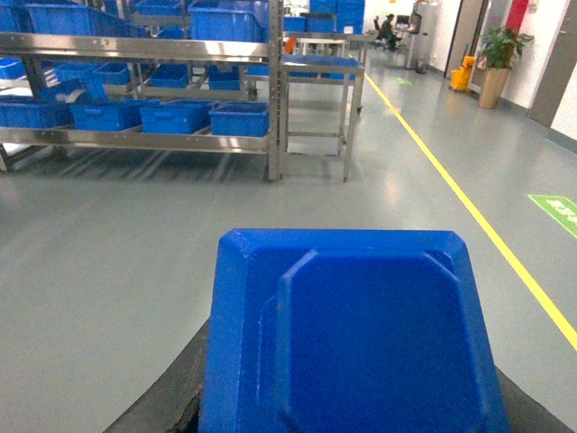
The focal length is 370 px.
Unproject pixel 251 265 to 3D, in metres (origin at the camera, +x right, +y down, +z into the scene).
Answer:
(-0.008, 0.007, 0.062)

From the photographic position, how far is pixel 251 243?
0.063 metres

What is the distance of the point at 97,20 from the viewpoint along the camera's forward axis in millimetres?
2069

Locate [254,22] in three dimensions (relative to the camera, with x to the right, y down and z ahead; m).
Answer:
(-0.244, -1.168, 2.085)

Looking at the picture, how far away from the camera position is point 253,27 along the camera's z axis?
6.862ft

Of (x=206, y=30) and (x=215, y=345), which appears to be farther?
(x=206, y=30)

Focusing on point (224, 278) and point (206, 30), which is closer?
point (224, 278)

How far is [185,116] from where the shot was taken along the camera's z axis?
230.3cm

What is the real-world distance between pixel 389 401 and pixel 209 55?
7.435ft

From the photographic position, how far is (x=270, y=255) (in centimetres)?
6.3

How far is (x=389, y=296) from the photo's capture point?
2.52 inches

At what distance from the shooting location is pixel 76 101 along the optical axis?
8.449 ft

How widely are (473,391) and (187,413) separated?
47 mm

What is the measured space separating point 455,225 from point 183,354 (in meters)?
2.312

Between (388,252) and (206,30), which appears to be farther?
(206,30)

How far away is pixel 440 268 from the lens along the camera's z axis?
0.064m

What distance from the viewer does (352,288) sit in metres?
0.063

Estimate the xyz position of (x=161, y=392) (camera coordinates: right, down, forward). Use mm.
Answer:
(-23, 29, 63)

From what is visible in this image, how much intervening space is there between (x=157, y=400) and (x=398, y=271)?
0.047m

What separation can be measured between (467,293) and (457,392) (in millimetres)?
17
